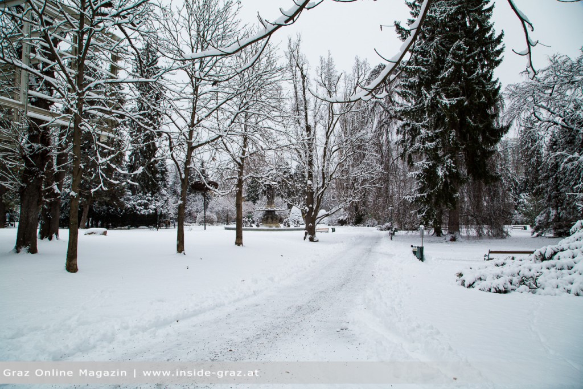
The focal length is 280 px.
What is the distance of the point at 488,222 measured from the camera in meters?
19.4

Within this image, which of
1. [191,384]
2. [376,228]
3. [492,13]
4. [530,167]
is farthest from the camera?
[376,228]

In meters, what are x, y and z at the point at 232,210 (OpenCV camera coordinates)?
(-10.87, 2.89, 50.91)

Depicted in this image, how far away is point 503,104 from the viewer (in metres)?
20.2

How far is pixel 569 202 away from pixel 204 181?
22.4m

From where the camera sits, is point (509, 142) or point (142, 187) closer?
point (509, 142)

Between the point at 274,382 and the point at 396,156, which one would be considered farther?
the point at 396,156

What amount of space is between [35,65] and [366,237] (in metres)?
24.3

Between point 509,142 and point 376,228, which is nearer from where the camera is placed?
point 509,142

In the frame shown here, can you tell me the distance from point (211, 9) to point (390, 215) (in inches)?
724

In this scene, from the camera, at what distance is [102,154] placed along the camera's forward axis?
18.5m

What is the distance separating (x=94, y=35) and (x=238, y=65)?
18.3 ft

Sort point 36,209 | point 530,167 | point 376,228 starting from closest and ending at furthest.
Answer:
point 36,209, point 530,167, point 376,228

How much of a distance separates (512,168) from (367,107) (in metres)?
13.1

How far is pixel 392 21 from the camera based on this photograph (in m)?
3.09

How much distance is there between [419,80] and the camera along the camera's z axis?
737 inches

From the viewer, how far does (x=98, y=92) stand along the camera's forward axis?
9.18m

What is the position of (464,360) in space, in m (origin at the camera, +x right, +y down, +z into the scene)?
(2.00, 1.91, 3.18)

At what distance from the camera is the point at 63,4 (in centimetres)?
625

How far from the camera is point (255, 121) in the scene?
12375mm

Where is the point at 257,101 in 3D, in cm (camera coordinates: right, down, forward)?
(-130, -349, 1042)

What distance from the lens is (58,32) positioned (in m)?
9.09

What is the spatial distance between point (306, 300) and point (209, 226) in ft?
129
